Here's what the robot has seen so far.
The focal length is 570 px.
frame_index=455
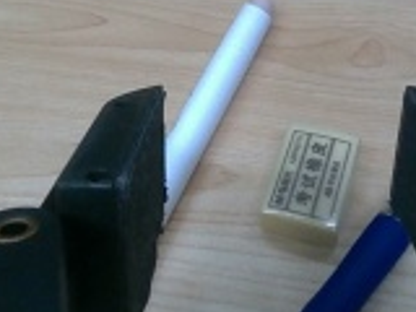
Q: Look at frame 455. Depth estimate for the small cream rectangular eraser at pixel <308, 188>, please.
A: Around 0.160 m.
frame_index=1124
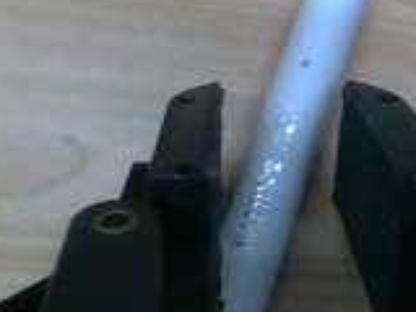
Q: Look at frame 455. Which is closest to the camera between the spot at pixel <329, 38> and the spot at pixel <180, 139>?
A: The spot at pixel <180, 139>.
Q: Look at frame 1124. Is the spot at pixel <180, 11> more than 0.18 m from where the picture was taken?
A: No.
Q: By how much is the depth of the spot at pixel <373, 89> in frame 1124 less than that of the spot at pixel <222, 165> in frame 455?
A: 0.091 m.
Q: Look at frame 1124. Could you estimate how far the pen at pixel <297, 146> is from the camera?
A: Around 0.097 m.
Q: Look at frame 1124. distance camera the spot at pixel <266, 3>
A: Around 0.129 m.
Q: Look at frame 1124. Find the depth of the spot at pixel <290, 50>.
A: Around 0.116 m.
